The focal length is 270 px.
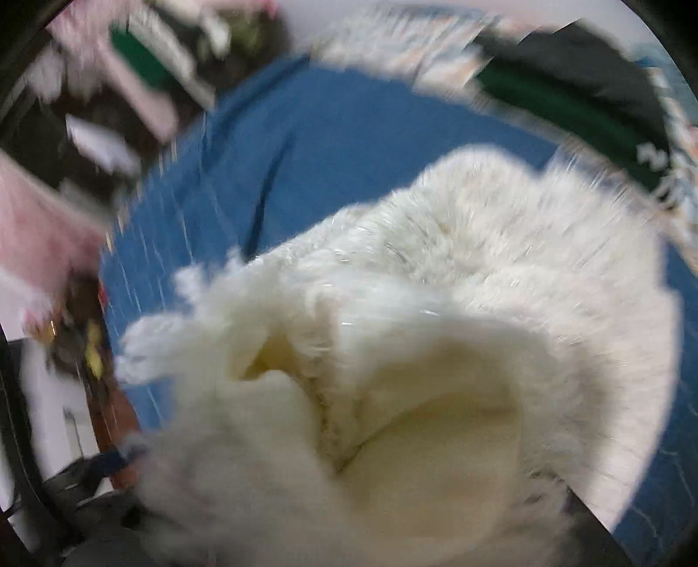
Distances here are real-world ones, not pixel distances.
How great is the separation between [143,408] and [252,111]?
69.7 cm

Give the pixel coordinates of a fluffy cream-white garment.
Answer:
[458,314]

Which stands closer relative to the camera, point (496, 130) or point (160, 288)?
point (496, 130)

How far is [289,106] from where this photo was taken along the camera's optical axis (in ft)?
1.533

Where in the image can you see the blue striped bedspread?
[332, 144]

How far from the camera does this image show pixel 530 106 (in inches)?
9.53

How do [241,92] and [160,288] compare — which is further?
[241,92]

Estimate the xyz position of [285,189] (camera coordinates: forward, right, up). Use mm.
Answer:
(333, -81, 142)

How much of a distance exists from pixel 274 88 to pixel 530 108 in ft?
2.102

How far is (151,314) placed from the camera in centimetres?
36.4

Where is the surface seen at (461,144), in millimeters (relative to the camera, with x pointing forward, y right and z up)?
(260, 137, 179)

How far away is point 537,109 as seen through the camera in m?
0.237

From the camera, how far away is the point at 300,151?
0.361m

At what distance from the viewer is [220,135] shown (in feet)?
1.809

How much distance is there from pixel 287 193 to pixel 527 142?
31.7cm

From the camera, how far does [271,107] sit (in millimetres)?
505

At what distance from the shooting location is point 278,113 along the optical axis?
1.542ft

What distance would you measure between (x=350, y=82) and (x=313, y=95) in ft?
0.272
